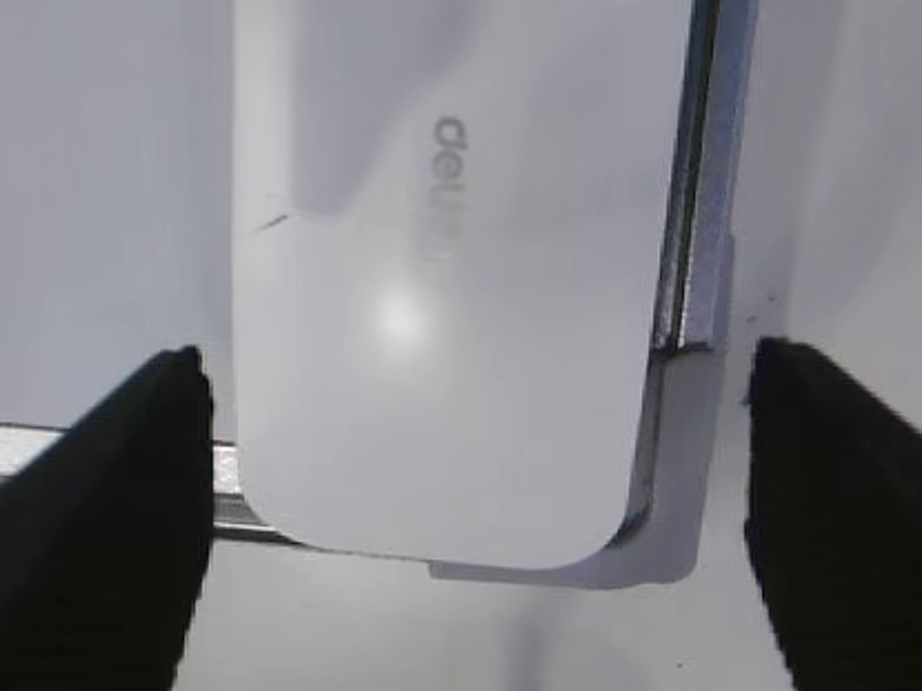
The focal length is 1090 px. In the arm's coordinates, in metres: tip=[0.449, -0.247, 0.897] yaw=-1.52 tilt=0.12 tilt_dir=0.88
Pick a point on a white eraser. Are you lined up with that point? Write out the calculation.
White eraser: at (461, 118)
Spot straight below the gripper: (493, 276)
Gap right in the picture ≈ -0.005 m
Gap up in the picture ≈ 0.023 m
Picture right, in the arm's axes = (cos(yaw), sin(yaw)) = (cos(-1.52), sin(-1.52)) = (0.051, -0.999)
Picture up, in the arm's axes = (-sin(yaw), cos(yaw)) = (0.999, 0.051)
Move = gap right * picture right + gap up * picture up = -0.005 * (0.051, -0.999) + 0.023 * (0.999, 0.051) = (0.023, 0.006) m
New position = tip + move = (0.449, -0.247) + (0.023, 0.006) = (0.472, -0.241) m
Length of the move = sqrt(0.023^2 + 0.006^2) = 0.024 m
Lined up (within 0.02 m)? 0.024 >= 0.02, so no
